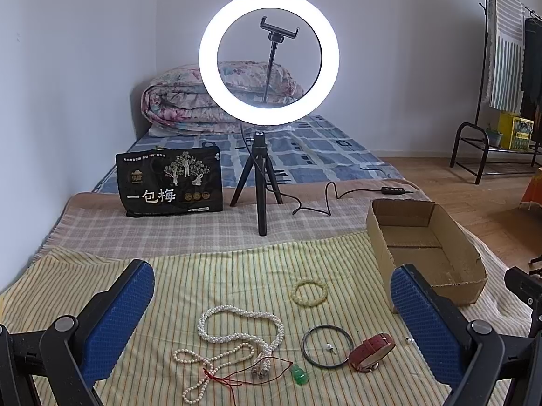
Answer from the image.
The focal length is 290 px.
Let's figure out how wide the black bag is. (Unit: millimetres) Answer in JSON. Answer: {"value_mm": 143}
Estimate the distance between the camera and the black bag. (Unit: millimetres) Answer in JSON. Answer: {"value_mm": 593}
